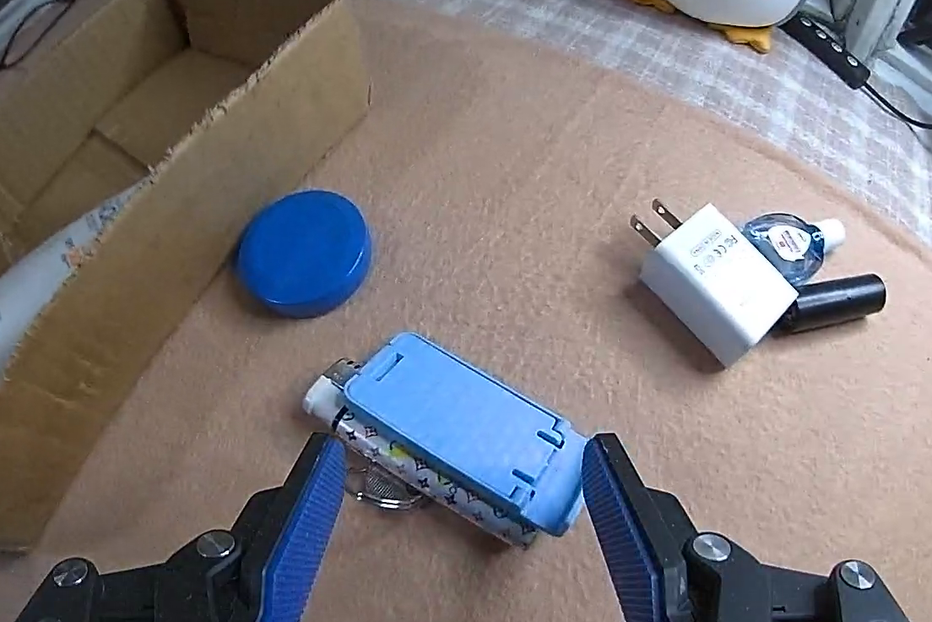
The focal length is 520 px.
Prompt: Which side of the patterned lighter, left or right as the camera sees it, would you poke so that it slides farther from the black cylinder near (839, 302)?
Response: right

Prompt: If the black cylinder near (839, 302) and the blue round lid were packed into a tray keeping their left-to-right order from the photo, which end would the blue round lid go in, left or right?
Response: left

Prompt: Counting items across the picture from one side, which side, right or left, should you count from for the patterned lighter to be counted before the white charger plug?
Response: left

